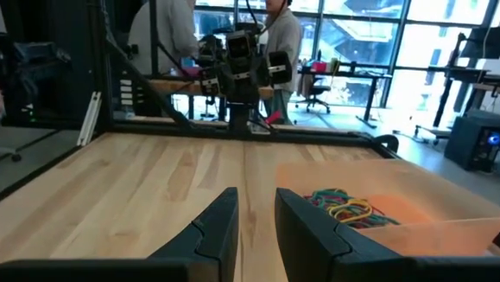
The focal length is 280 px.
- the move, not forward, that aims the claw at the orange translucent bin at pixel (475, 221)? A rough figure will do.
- Shift it 261 mm to the right and 126 mm down.
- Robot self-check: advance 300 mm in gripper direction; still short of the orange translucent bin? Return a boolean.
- False
